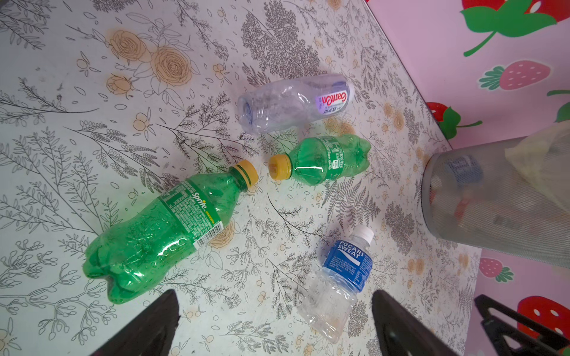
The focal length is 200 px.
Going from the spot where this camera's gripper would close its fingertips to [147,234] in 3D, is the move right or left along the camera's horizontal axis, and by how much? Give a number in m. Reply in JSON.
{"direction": "left", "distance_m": 0.106}

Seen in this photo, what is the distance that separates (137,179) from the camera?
206mm

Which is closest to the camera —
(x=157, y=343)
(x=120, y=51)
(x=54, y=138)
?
(x=157, y=343)

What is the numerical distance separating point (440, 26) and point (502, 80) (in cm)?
18.0

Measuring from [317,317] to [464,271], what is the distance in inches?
23.62

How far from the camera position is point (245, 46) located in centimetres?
26.4

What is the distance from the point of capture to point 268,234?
281 millimetres

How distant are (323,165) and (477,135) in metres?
0.583

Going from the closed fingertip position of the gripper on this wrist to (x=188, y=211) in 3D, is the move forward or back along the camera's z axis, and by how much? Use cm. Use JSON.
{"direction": "forward", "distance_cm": 8.2}

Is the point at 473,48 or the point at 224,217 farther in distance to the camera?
the point at 473,48

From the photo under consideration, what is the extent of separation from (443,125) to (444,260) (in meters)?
0.355

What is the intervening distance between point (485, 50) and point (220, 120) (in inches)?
21.17

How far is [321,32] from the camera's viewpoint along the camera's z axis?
1.085 feet

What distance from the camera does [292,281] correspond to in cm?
30.1

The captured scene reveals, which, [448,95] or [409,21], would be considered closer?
[409,21]

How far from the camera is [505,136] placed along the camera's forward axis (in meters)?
0.516

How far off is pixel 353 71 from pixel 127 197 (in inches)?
15.62

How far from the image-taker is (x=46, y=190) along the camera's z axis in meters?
0.173

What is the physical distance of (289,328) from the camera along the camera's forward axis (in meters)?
0.297

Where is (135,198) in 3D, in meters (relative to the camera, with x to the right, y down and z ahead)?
(-0.145, 0.011, 0.205)

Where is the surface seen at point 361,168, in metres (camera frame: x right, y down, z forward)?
(0.130, -0.027, 0.306)

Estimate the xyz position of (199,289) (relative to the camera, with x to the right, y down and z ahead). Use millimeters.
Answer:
(-91, 112, 235)

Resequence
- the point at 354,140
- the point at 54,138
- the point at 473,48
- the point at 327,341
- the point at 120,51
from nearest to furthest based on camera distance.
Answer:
the point at 54,138 < the point at 120,51 < the point at 354,140 < the point at 327,341 < the point at 473,48

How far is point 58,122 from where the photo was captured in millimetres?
177

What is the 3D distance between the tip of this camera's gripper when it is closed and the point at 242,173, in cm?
14.7

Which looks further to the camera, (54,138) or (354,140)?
(354,140)

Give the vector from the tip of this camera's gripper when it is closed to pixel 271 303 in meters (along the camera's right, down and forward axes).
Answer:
(-0.006, 0.103, 0.189)
